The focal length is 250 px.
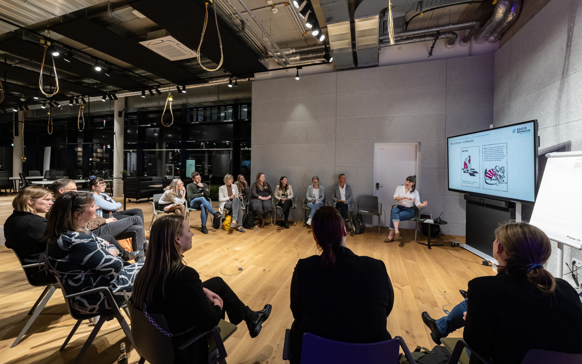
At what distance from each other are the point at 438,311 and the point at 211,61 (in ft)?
22.7

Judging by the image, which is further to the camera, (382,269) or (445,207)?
(445,207)

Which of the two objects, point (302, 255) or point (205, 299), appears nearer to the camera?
point (205, 299)

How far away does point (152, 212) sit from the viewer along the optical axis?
716cm

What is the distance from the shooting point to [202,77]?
684cm

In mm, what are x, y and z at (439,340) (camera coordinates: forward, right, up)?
(1707, 1025, -1092)

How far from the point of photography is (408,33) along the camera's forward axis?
4906mm

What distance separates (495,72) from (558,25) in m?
1.96

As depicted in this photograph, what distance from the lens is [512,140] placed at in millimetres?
3342

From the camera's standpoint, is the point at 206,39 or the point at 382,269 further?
the point at 206,39

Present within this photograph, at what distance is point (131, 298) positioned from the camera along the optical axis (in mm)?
1281

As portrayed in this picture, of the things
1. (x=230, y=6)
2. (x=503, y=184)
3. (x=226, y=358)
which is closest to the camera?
(x=226, y=358)

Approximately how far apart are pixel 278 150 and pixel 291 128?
68cm

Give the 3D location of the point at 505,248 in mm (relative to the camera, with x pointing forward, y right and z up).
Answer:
(1210, 1049, -326)

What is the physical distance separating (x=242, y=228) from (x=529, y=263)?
4811mm

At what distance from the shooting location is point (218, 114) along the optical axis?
28.5 feet

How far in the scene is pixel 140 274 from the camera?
1237mm

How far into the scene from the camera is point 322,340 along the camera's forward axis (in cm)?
103

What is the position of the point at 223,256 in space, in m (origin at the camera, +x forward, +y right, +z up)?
(3.83, -1.05, -1.15)

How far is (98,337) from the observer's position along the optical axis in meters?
2.01

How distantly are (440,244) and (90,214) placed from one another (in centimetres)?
510

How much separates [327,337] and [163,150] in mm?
10316

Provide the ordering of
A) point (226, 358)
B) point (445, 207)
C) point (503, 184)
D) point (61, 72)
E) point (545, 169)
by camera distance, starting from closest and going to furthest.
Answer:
point (226, 358), point (545, 169), point (503, 184), point (445, 207), point (61, 72)
